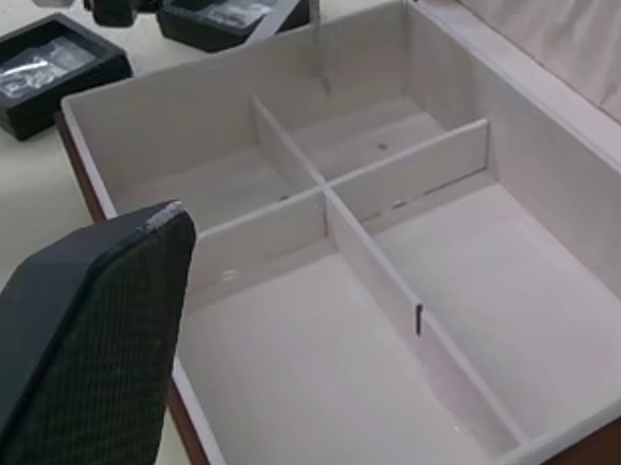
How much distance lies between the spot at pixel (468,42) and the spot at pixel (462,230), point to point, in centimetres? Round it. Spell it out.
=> Eight centimetres
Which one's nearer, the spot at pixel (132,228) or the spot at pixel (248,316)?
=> The spot at pixel (132,228)
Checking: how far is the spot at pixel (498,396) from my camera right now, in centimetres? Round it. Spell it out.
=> Twenty-six centimetres
